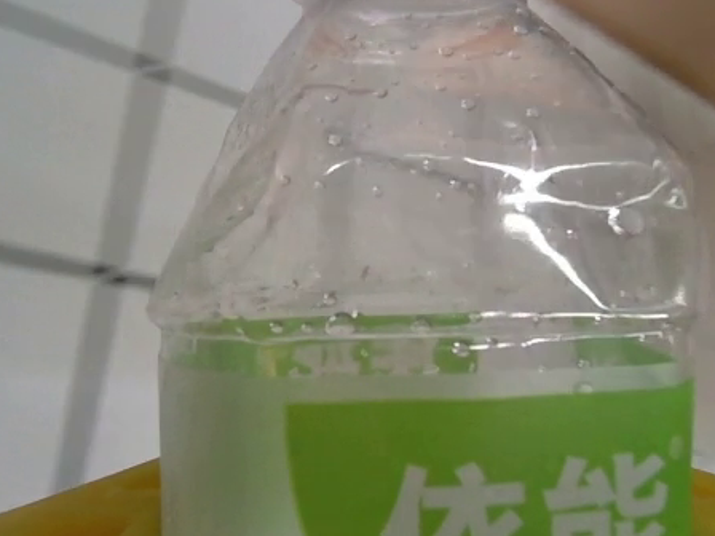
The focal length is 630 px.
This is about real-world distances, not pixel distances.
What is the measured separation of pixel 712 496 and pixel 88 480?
217 mm

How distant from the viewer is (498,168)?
64mm

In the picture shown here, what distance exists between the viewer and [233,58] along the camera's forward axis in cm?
31.8

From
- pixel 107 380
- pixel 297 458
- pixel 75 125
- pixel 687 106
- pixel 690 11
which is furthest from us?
pixel 687 106

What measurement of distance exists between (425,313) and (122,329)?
0.732ft

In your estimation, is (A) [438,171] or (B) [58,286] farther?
(B) [58,286]

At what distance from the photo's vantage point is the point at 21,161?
25.3 cm

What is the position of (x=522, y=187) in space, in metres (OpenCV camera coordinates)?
(0.017, -0.008, 0.063)

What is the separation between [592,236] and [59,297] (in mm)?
229

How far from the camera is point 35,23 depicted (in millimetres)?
272

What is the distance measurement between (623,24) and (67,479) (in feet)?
1.74

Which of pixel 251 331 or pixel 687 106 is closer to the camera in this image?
pixel 251 331

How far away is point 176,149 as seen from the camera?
288 mm

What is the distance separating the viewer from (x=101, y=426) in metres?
0.24

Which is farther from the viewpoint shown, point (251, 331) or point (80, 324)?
point (80, 324)

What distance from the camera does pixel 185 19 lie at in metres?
0.31

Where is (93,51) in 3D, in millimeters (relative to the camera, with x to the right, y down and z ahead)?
(-114, -94, 281)

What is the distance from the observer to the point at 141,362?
0.836 ft

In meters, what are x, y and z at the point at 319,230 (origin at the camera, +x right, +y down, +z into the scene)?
(-0.004, -0.004, 0.063)

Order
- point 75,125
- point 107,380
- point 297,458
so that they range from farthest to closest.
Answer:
1. point 75,125
2. point 107,380
3. point 297,458

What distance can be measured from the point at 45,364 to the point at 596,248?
0.740ft

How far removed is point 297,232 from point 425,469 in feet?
0.09

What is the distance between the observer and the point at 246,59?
0.32 meters
